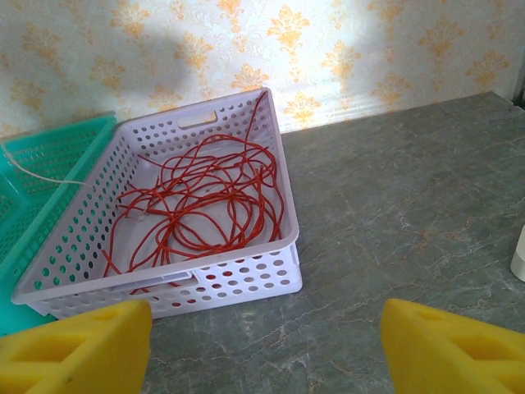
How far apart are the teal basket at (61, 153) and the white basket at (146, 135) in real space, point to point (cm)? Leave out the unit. 14.4
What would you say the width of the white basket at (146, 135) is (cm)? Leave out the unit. 24.9
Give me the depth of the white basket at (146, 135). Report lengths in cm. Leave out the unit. 53.3
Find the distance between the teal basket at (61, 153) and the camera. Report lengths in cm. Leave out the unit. 52.7
